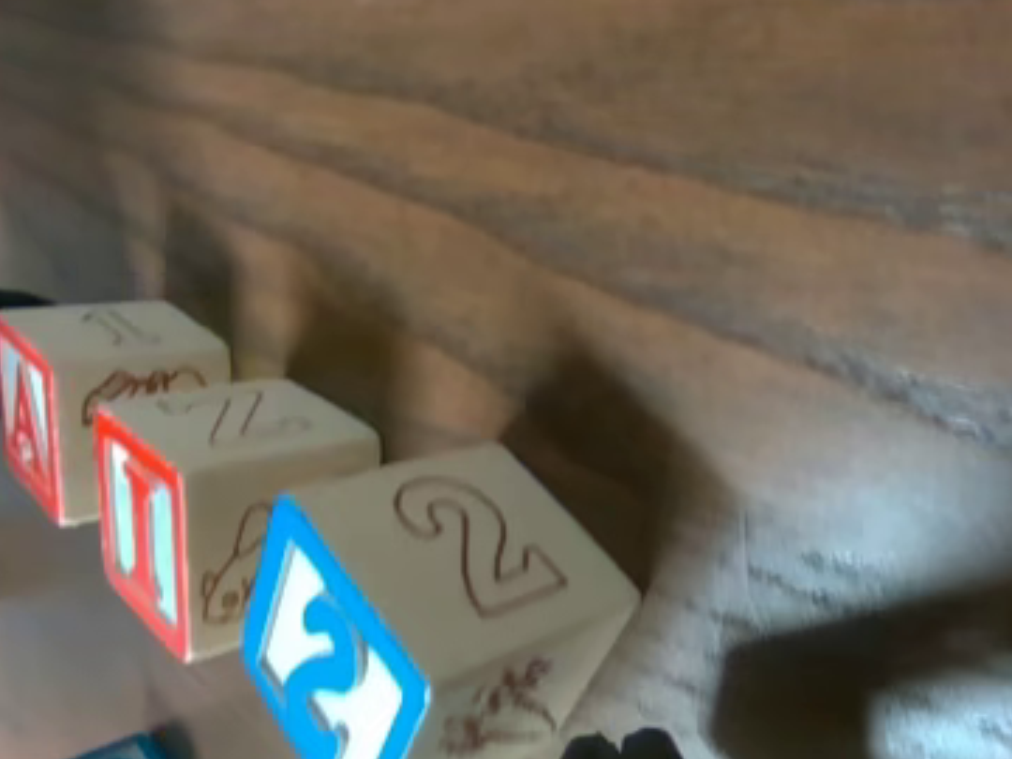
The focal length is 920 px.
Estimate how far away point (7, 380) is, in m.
0.159
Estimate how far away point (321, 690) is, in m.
0.097
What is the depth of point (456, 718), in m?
0.091
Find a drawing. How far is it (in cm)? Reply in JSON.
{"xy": [217, 574], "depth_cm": 12.1}
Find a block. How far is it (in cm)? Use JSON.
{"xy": [217, 445], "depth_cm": 12.1}
